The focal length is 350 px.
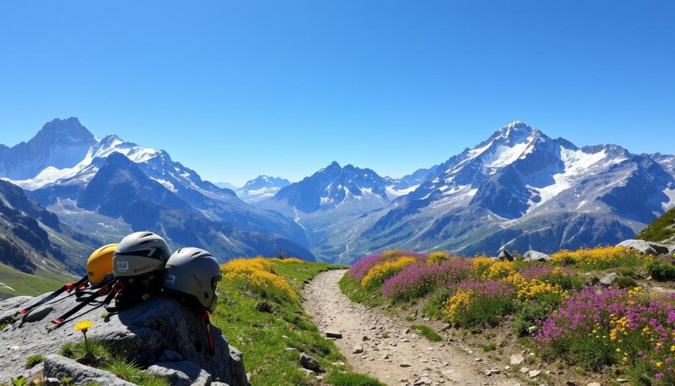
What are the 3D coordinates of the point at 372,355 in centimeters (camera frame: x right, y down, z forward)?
(159, 730, 1571)

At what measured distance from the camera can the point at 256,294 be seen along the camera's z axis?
22.4 metres

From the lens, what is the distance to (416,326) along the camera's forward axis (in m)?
18.7

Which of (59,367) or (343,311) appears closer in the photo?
(59,367)

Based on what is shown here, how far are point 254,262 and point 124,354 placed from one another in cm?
2867

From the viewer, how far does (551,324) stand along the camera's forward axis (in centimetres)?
1277

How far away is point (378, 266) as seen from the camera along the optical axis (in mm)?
30797

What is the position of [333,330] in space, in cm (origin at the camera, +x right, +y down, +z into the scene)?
(-24, 767, 1944)

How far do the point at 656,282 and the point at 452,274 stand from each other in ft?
32.7

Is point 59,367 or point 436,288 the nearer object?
point 59,367

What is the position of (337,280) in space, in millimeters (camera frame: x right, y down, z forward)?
(-38, 10137, 40656)

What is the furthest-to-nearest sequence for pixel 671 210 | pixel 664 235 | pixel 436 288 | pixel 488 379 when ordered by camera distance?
pixel 671 210, pixel 664 235, pixel 436 288, pixel 488 379

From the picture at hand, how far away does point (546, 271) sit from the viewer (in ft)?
57.3

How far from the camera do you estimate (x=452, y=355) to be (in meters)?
14.8

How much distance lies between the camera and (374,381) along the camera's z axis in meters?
12.1

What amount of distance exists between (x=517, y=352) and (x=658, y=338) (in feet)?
15.4

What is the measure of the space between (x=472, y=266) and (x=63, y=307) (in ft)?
69.5

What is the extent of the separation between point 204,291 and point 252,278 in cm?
1695

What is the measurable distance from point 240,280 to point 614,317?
20288mm

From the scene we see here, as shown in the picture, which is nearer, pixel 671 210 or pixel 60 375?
pixel 60 375

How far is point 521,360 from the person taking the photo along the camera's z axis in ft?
41.9

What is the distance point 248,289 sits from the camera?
75.7 ft

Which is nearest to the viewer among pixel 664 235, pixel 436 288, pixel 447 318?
pixel 447 318
